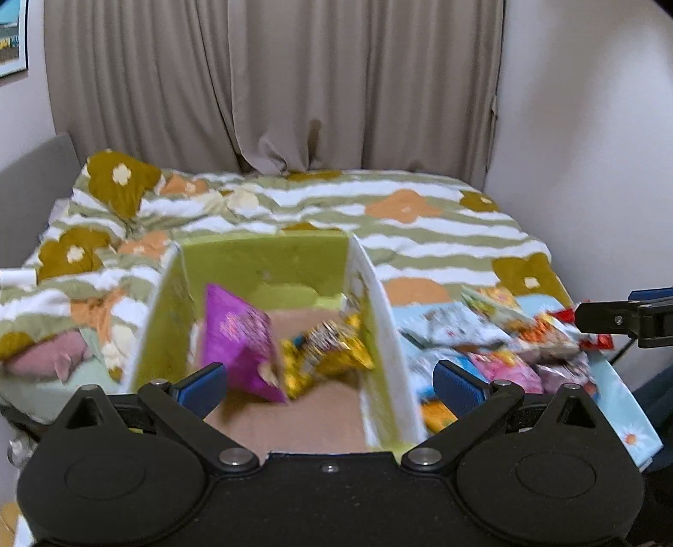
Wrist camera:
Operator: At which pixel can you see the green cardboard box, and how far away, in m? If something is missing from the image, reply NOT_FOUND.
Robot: column 373, row 290, 0.37 meters
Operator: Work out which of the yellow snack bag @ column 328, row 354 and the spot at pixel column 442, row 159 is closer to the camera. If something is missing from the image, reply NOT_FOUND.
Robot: Looks like the yellow snack bag @ column 328, row 354.
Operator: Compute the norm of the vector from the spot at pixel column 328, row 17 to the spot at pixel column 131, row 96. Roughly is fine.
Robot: Close to 0.96 meters.
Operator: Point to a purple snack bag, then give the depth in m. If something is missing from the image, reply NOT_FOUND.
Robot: column 238, row 337, 0.33 meters
